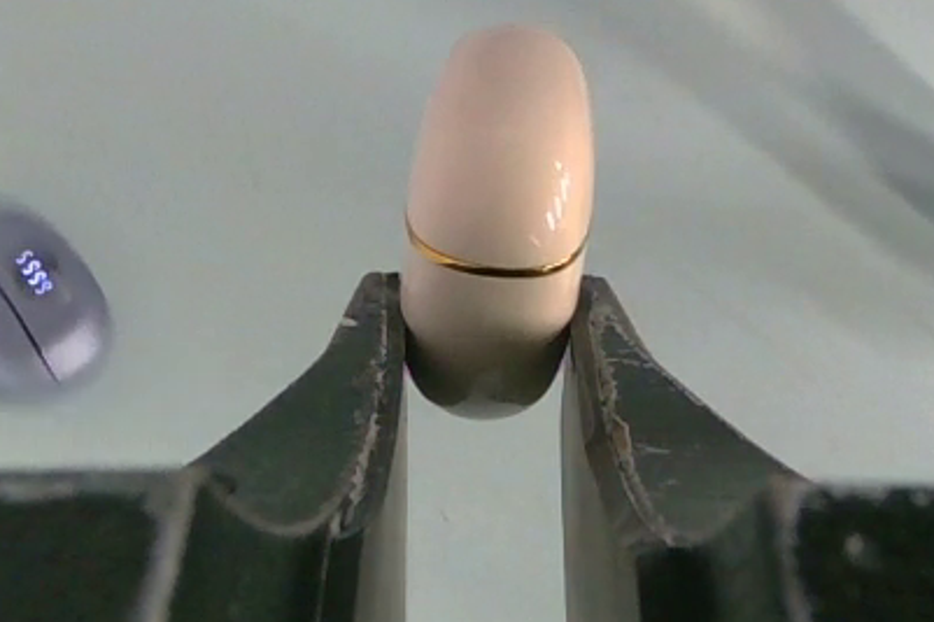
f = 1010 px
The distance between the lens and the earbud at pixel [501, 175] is 12 centimetres.
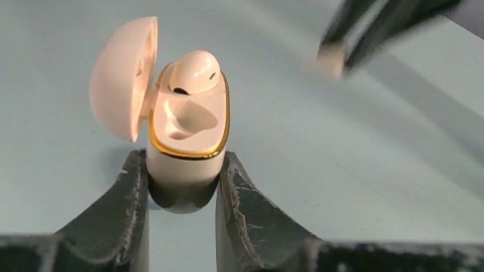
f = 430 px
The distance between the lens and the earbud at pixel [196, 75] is 13 centimetres.
